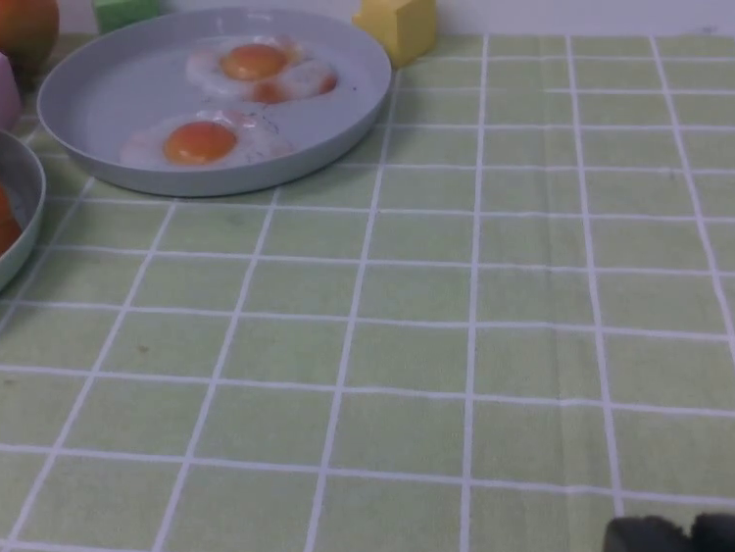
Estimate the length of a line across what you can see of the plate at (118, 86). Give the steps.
True span ≈ 18.4 cm
Edge pixels: (41, 121), (390, 83)
Apparent span = √((390 - 41)² + (121 - 83)²) = 351 px
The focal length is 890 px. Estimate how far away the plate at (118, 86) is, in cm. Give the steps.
Depth = focal length · true span / apparent span = 890 · 18.4 / 351 = 46.7 cm
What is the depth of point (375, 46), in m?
0.495
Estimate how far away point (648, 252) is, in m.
0.375
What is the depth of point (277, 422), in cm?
31.9
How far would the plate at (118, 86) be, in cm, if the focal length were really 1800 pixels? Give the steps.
Depth = focal length · true span / apparent span = 1800 · 18.4 / 351 = 94.4 cm
